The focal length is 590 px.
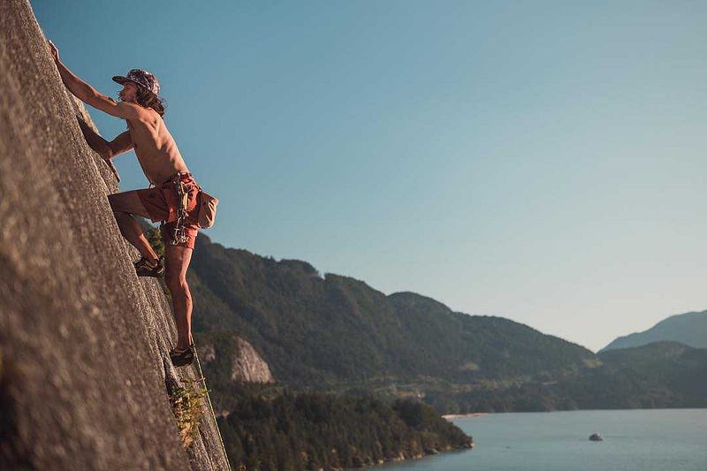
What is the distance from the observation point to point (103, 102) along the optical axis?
16.6 feet

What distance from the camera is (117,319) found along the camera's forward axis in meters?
2.93

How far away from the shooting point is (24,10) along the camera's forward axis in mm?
3627

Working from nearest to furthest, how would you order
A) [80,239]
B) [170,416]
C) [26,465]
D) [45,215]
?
[26,465] < [45,215] < [80,239] < [170,416]

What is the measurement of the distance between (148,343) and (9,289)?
83.7 inches

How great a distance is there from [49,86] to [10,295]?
7.07ft

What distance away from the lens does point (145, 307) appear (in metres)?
4.77

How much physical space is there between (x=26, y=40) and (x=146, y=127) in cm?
216

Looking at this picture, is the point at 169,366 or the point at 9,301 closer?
the point at 9,301

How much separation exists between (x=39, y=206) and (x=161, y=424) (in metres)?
1.37

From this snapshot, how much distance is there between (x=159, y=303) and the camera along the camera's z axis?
6441 mm

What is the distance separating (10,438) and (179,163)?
13.3 ft

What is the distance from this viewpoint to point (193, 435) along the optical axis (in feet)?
16.5

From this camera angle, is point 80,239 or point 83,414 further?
point 80,239

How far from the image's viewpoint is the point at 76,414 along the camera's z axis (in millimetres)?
1908

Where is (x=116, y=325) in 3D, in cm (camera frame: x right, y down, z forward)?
(-114, 43, 282)

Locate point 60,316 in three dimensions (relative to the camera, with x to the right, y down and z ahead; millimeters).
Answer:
(-1007, 279, 2025)

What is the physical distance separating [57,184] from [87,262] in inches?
14.9

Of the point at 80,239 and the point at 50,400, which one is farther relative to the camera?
the point at 80,239

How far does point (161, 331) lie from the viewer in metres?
5.61

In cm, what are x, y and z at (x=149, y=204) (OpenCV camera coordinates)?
(-180, -27, 522)

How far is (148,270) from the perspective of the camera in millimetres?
5586

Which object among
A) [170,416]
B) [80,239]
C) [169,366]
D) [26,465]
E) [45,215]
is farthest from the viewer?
[169,366]
